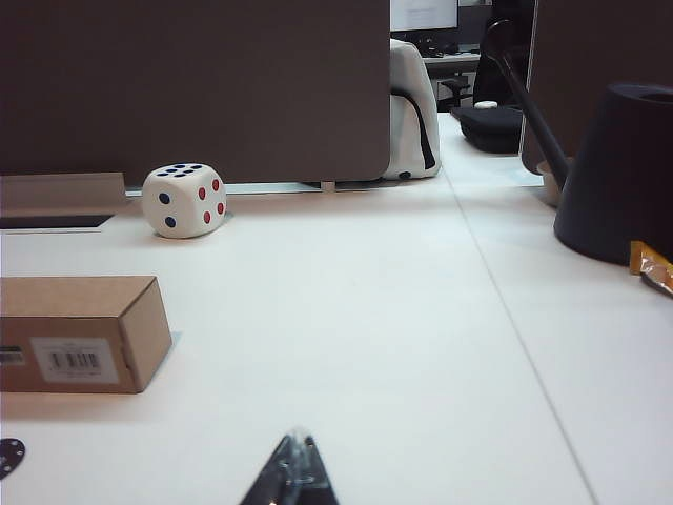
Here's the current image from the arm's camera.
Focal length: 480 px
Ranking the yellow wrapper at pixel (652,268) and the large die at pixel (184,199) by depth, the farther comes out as the large die.
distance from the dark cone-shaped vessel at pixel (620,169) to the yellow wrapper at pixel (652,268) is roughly 10.4 cm
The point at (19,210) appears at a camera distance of 76.8 cm.
